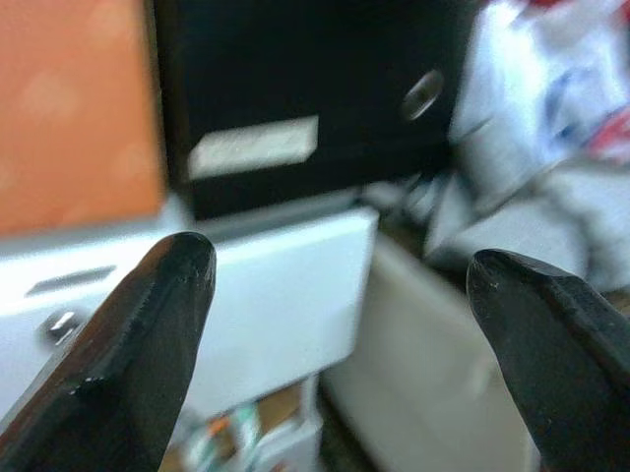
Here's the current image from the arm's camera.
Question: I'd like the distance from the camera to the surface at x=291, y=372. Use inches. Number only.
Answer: 13.8

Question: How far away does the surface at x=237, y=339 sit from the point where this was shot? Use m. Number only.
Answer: 0.296

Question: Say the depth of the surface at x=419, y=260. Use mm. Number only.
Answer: 257

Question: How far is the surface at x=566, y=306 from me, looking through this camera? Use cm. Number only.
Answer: 6.8

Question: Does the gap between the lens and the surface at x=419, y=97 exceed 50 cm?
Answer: no

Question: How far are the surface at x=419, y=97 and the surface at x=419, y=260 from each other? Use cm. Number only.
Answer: 10.6

